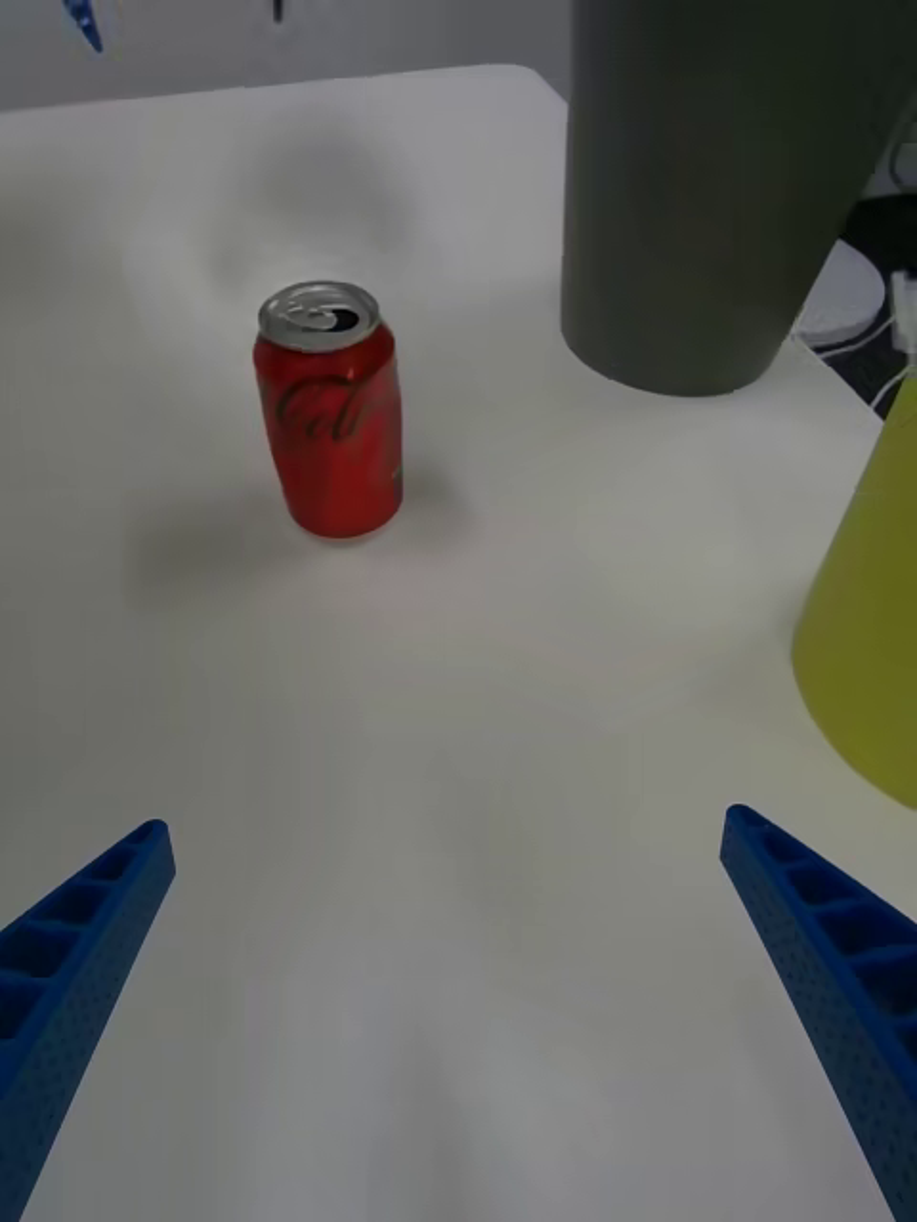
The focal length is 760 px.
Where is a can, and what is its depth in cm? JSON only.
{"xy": [325, 371], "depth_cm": 33.1}
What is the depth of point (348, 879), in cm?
30.5
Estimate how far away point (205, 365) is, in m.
0.51
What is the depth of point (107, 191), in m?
0.66
